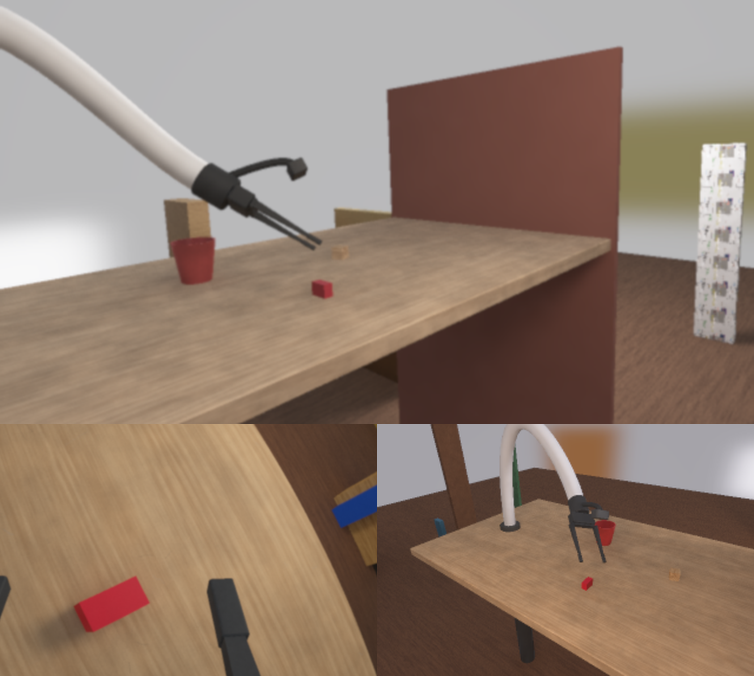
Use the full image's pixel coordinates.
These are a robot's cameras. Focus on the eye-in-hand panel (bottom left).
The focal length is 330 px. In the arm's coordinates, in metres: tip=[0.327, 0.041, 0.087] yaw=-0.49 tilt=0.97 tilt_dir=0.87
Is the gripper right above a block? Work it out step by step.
Block: pixel (111, 605)
Spot straight below the gripper: (82, 601)
Gap right in the picture: about 0.015 m
Gap up in the picture: about -0.001 m
Picture right, in the arm's axes = (cos(yaw), sin(yaw)) = (cos(-0.49), sin(-0.49)) = (0.882, -0.471)
Picture up, in the arm's axes = (-sin(yaw), cos(yaw)) = (0.471, 0.882)
Move = gap right * picture right + gap up * picture up = 0.015 * (0.882, -0.471) + (-0.001) * (0.471, 0.882) = (0.013, -0.008) m
New position = tip + move = (0.327, 0.041) + (0.013, -0.008) = (0.340, 0.033) m
Length of the move = sqrt(0.013^2 + (-0.008)^2) = 0.015 m
Lined up (within 0.02 m)? 0.015 < 0.02, so yes
